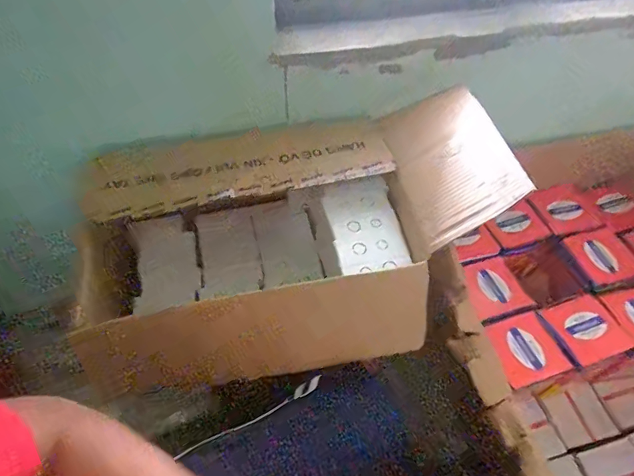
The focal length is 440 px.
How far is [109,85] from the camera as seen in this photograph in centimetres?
42.0

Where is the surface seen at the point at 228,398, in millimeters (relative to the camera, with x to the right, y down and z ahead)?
(-120, 216, 582)

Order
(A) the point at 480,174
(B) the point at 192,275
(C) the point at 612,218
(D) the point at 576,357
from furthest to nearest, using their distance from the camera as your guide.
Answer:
1. (C) the point at 612,218
2. (D) the point at 576,357
3. (B) the point at 192,275
4. (A) the point at 480,174

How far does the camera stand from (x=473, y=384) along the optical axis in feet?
2.20

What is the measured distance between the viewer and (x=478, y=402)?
66.1 cm

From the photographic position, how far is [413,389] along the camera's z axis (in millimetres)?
646

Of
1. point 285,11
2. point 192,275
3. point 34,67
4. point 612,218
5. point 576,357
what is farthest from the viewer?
point 612,218

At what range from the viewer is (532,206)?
3.458 ft

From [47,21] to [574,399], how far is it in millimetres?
1054

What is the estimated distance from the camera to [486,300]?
90.3 cm

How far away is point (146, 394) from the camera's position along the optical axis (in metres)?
0.54

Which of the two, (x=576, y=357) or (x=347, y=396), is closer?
(x=347, y=396)

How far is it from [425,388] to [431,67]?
519 mm

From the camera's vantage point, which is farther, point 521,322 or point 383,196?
point 521,322

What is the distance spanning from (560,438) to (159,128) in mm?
927

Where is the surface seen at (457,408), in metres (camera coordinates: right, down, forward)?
(0.204, 0.249, 0.653)

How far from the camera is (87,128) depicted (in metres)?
0.44

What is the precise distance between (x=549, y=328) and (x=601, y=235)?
0.31 meters

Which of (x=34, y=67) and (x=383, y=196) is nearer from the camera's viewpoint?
(x=34, y=67)

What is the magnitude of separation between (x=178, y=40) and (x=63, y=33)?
0.17 meters

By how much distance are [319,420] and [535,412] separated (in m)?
0.56

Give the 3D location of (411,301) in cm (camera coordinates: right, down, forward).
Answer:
(13.0, 8.9, 61.5)

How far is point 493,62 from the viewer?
2.645 ft
